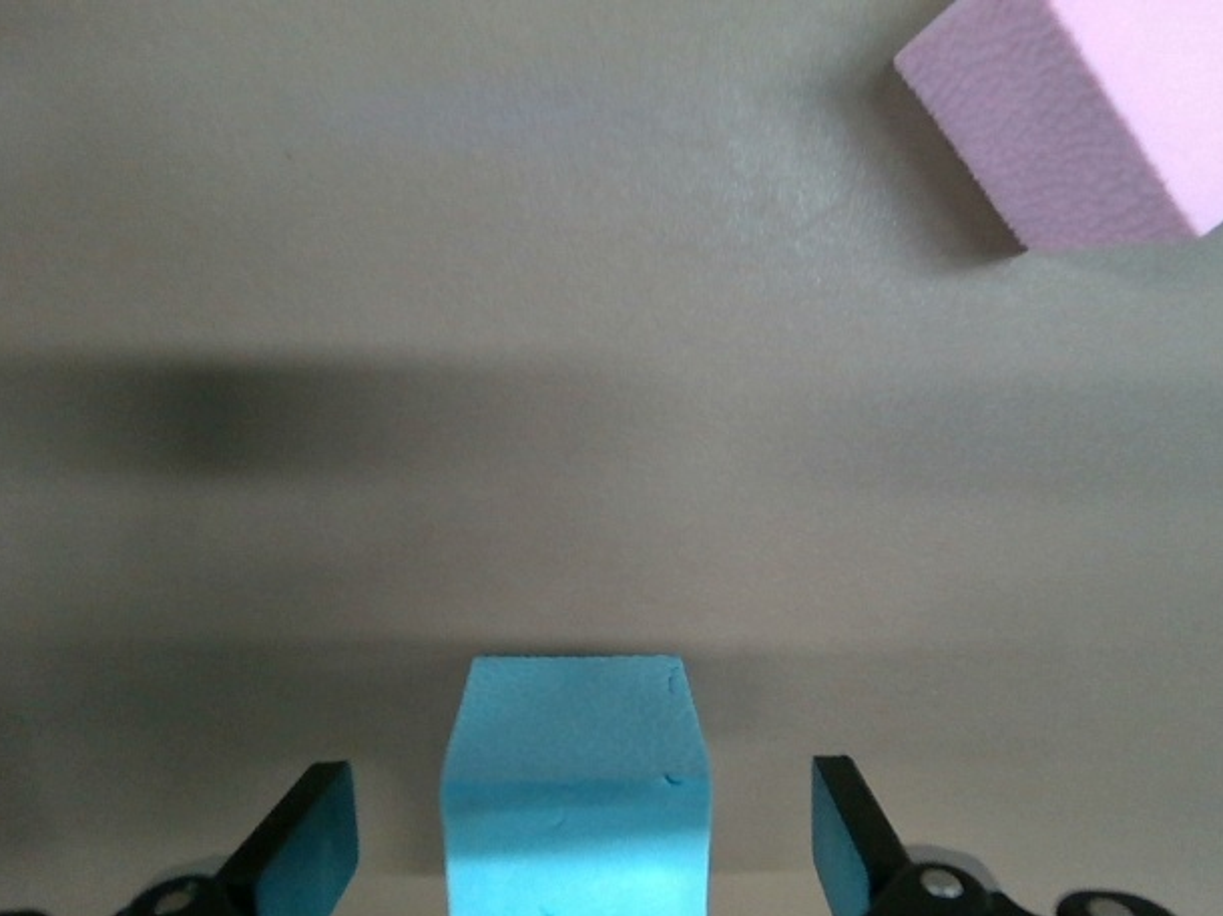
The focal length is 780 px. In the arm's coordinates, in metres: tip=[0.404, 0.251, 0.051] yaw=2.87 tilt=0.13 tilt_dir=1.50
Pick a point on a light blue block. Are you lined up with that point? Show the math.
Light blue block: at (577, 792)
Where the gripper would land: (586, 768)
Gap right in the picture ≈ -0.001 m
Gap up in the picture ≈ 0.000 m
Picture right, in the arm's axes = (cos(yaw), sin(yaw)) = (cos(2.87), sin(2.87)) = (-0.963, 0.268)
Picture up, in the arm's axes = (-sin(yaw), cos(yaw)) = (-0.268, -0.963)
Move = gap right * picture right + gap up * picture up = -0.001 * (-0.963, 0.268) + 0.000 * (-0.268, -0.963) = (0.001, 0.000) m
Goal = tip + move = (0.404, 0.251) + (0.001, 0.000) = (0.405, 0.251) m
Distance to move = sqrt(0.001^2 + 0.000^2) = 0.001 m
Lined up (within 0.02 m)? 0.001 < 0.02, so yes
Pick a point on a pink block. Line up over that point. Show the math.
Pink block: at (1111, 121)
Where the gripper would land: (586, 768)
Gap right in the picture ≈ 0.094 m
Gap up in the picture ≈ 0.125 m
Picture right, in the arm's axes = (cos(yaw), sin(yaw)) = (cos(2.87), sin(2.87)) = (-0.963, 0.268)
Picture up, in the arm's axes = (-sin(yaw), cos(yaw)) = (-0.268, -0.963)
Move = gap right * picture right + gap up * picture up = 0.094 * (-0.963, 0.268) + 0.125 * (-0.268, -0.963) = (-0.124, -0.095) m
Goal = tip + move = (0.404, 0.251) + (-0.124, -0.095) = (0.280, 0.156) m
Distance to move = sqrt((-0.124)^2 + (-0.095)^2) = 0.156 m
Lined up to begin with (within 0.02 m)? 0.156 >= 0.02, so no
